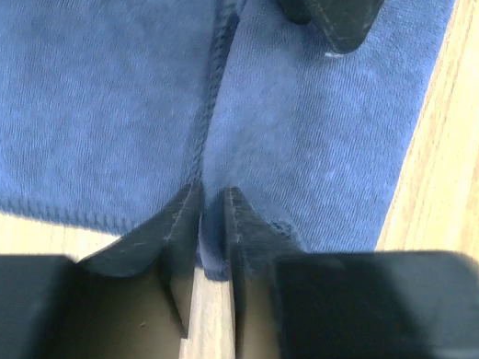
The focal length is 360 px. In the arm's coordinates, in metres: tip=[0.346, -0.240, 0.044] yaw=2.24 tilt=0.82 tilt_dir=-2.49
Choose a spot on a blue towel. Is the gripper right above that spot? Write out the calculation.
Blue towel: pixel (105, 74)
Going straight down, the gripper lands at: (211, 189)
Error right in the picture ≈ -0.050 m
Error up in the picture ≈ 0.051 m
Picture right, in the arm's axes = (cos(yaw), sin(yaw)) = (cos(2.24), sin(2.24)) = (-0.620, 0.784)
Picture up, in the arm's axes = (-sin(yaw), cos(yaw)) = (-0.784, -0.620)
Move = error right × picture right + error up × picture up = -0.050 × (-0.620, 0.784) + 0.051 × (-0.784, -0.620) = (-0.009, -0.071) m
New position = tip + move = (0.346, -0.240) + (-0.009, -0.071) = (0.337, -0.311) m
Distance to move = √((-0.009)² + (-0.071)²) = 0.072 m
Lined up (within 0.02 m)? 0.072 ≥ 0.02, so no
